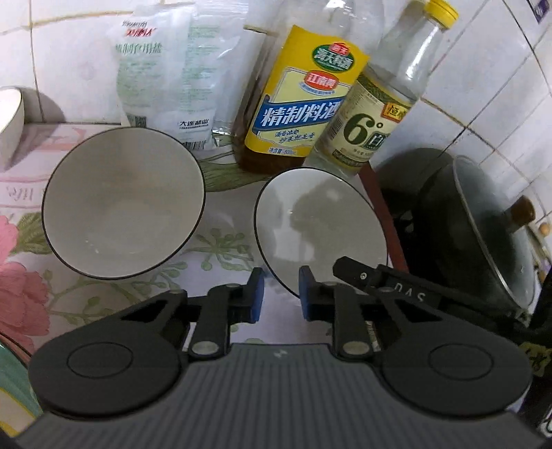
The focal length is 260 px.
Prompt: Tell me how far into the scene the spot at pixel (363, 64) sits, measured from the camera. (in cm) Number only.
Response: 18.4

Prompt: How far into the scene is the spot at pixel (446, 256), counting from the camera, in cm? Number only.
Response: 25.3

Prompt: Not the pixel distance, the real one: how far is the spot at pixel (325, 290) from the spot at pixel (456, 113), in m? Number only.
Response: 0.380

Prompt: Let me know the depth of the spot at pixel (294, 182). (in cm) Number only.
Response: 21.8

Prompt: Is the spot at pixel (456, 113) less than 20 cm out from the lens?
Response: no

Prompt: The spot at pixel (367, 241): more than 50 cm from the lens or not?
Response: no

